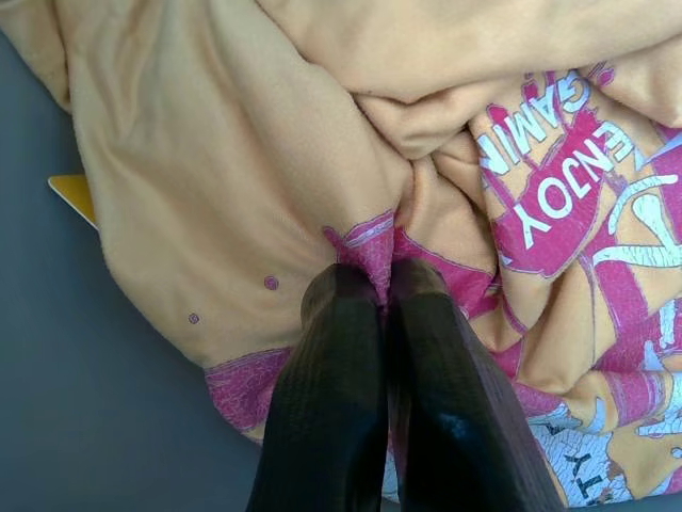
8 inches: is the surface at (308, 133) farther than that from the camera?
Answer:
no
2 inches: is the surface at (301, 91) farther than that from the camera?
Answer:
yes
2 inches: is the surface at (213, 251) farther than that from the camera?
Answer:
yes
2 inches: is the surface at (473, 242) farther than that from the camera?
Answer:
yes
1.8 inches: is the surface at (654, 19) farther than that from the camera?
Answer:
yes
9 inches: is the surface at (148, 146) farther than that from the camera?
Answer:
no
